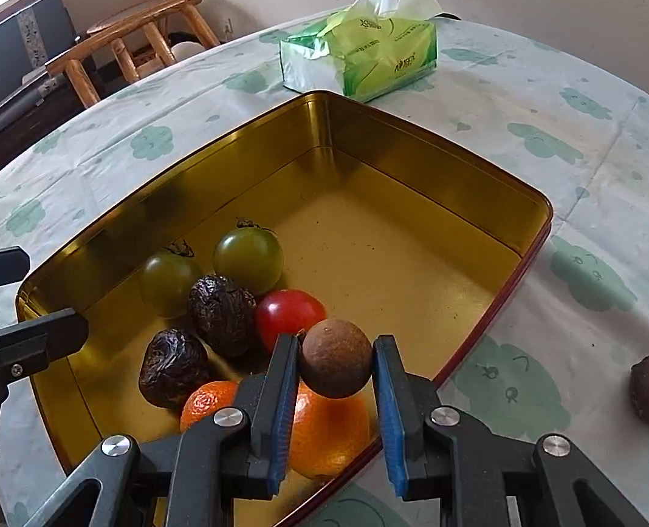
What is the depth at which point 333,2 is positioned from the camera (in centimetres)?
107.7

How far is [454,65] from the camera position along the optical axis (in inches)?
13.96

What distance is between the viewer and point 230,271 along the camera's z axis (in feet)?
0.590

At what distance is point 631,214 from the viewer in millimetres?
205

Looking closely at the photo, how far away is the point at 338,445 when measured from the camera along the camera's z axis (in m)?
0.121

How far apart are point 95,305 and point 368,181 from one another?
0.643ft

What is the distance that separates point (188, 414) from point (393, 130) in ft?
0.611

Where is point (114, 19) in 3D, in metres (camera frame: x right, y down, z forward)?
(-1.094, -1.238, 1.395)

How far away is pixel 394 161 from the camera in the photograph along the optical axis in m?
0.228

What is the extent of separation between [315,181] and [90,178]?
0.218 meters

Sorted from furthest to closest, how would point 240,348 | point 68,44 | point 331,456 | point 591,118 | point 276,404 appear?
point 68,44 → point 591,118 → point 240,348 → point 331,456 → point 276,404

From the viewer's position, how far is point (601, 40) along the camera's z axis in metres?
0.527

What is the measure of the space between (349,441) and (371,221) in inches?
5.33

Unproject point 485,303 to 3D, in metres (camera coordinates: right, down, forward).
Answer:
(0.084, 0.021, 0.182)

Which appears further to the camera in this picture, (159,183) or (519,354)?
(159,183)

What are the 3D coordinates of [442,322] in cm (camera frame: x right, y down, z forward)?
(5.8, 3.0, 17.8)

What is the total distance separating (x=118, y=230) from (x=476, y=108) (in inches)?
11.84

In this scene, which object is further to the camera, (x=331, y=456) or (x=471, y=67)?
(x=471, y=67)

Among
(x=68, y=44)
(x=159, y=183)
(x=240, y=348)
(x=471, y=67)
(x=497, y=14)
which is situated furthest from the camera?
(x=68, y=44)

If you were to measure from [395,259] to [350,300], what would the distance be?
0.036 meters

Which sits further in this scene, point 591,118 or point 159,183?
point 591,118

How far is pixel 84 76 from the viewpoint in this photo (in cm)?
58.9

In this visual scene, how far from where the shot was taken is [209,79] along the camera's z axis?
38.4 cm
